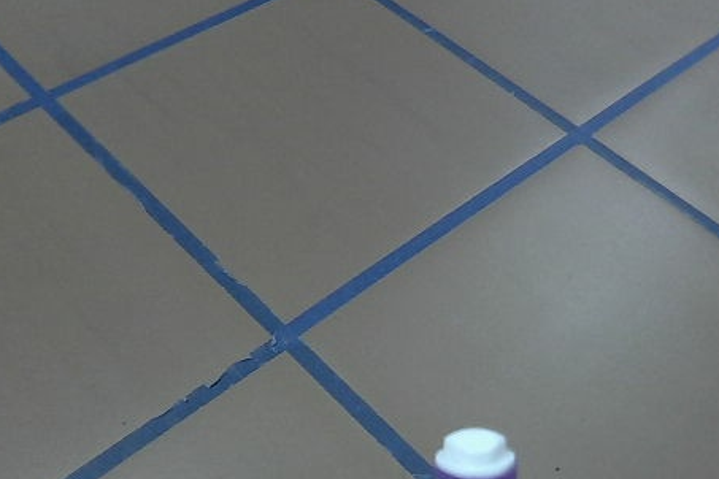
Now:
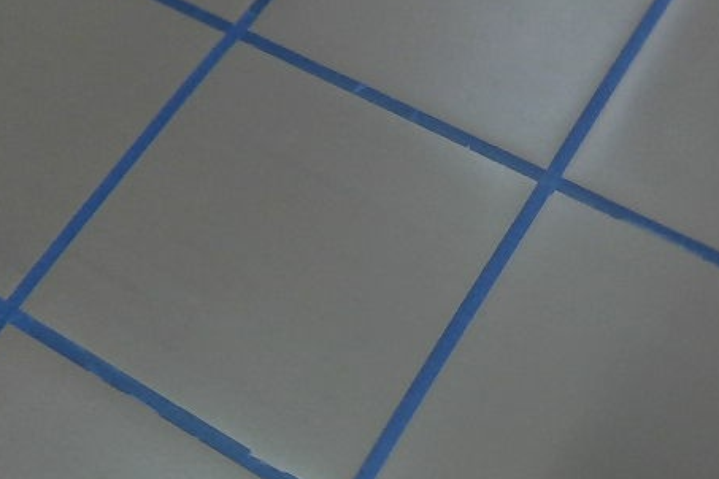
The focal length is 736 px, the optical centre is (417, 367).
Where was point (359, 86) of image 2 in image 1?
[428, 29]
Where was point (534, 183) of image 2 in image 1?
[564, 133]
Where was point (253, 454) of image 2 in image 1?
[218, 262]
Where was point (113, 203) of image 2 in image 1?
[177, 50]
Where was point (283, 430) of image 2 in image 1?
[256, 251]
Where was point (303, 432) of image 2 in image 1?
[275, 258]
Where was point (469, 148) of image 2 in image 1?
[511, 94]
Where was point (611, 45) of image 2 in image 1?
[663, 59]
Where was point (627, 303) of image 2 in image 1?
[623, 243]
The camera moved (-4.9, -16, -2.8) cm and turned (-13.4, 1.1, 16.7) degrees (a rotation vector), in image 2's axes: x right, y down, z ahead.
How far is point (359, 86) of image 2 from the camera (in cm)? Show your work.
Match in image 1: (428, 29)
Lens distortion: small
Corrected for the turn = (428, 29) rotated by (13.4, -1.1, -16.7) degrees = (274, -192)
Shift in y = -192 - 86 = -278 px
Pixels from centre = -192 - 367 = -559 px
Depth = (focal length * move down - pixels from centre * move ahead) / shift = (736 * (-16) - (-559) * (-2.8)) / (-278) = (-11776 - 1565.2) / (-278) = -13341.2 / (-278) = 48.0 cm
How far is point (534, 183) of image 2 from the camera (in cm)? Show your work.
Match in image 1: (564, 133)
Lens distortion: small
Corrected for the turn = (564, 133) rotated by (13.4, -1.1, -16.7) degrees = (457, -108)
Shift in y = -108 - 183 = -291 px
Pixels from centre = -108 - 367 = -475 px
Depth = (focal length * move down - pixels from centre * move ahead) / shift = (736 * (-16) - (-475) * (-2.8)) / (-291) = (-11776 - 1330) / (-291) = -13106 / (-291) = 45.0 cm
